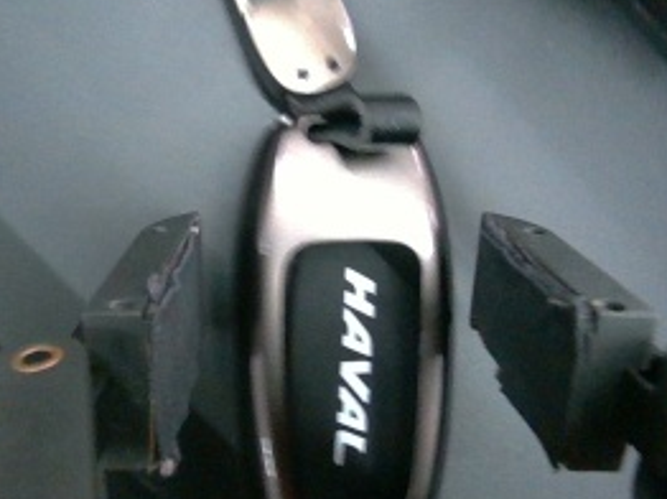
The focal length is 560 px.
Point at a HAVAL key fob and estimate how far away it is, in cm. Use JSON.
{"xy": [350, 268], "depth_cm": 9.0}
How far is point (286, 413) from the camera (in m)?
0.088
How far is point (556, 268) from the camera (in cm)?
7.5
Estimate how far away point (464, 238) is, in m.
0.120
